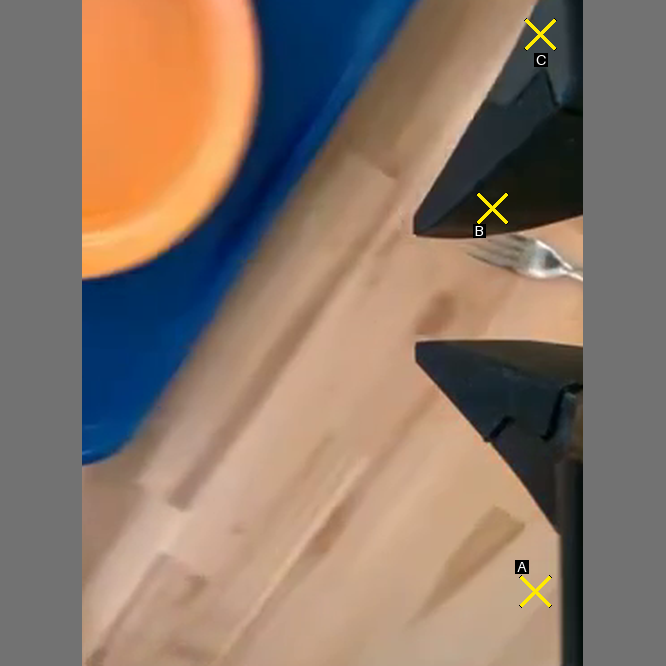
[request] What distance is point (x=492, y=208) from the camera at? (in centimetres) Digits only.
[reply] 9
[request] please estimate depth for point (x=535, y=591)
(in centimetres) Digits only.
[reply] 44
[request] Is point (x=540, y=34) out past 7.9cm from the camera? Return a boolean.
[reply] false
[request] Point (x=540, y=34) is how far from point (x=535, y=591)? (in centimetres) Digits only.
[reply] 46
